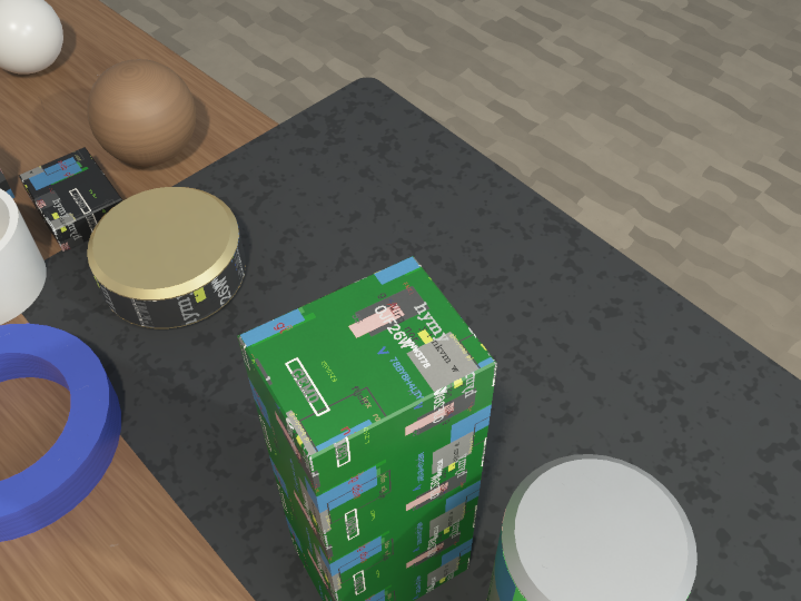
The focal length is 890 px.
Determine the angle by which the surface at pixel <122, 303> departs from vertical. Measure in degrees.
around 0°

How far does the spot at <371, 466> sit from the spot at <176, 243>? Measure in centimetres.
around 25.8 centimeters

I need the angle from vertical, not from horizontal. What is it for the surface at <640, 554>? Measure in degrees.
around 90°

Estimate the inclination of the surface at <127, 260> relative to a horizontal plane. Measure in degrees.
around 0°

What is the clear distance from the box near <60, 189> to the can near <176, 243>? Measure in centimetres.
around 1.3 centimeters

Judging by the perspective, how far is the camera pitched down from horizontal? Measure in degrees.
around 53°

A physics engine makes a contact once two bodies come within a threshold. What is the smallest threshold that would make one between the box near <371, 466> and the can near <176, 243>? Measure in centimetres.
around 14.5 centimeters

